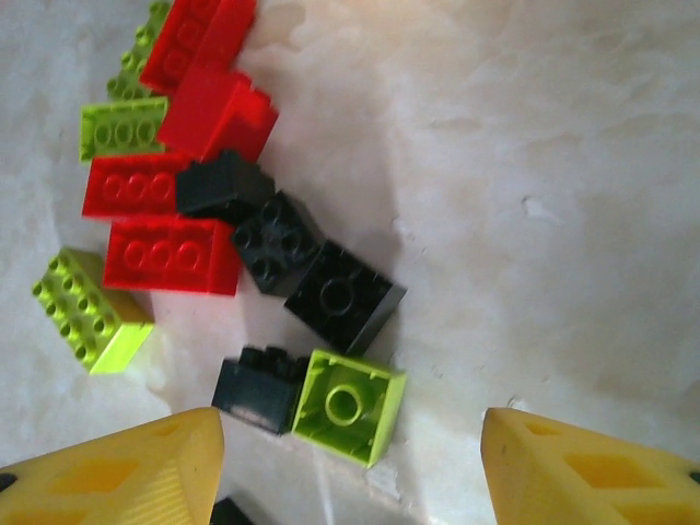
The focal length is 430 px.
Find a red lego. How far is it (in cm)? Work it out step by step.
Pixel: (154, 254)
Opposite edges: (171, 290), (175, 219)
Size in pixels = sqrt((175 - 171)^2 + (290 - 219)^2) = 71 px
Real size: about 3.2 cm
Distance = focal length * real size / size in pixels = 430 * 3.2 / 71 = 19.4 cm
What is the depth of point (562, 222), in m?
0.153
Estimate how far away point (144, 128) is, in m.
0.222
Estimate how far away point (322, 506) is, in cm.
17.0
